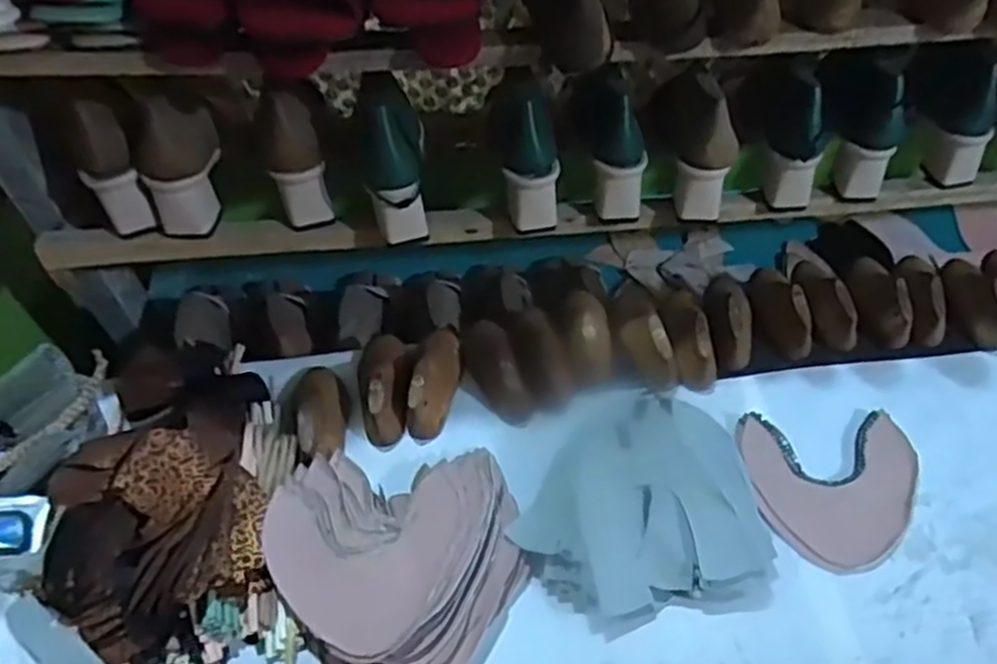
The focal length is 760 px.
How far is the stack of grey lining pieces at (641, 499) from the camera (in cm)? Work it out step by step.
Opposite edges: (509, 533), (771, 535)
True size ≈ 23.6 cm
Size in the image = sqrt((771 - 509)^2 + (535 - 533)^2) = 262 px
Distance = focal length * true size / size in the image = 760 * 23.6 / 262 = 68.5 cm
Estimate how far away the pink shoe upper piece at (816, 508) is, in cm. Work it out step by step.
Opposite edges: (744, 469), (919, 469)
True size ≈ 17.0 cm
Size in the image = 919 - 744 = 175 px
Distance = focal length * true size / size in the image = 760 * 17.0 / 175 = 73.8 cm
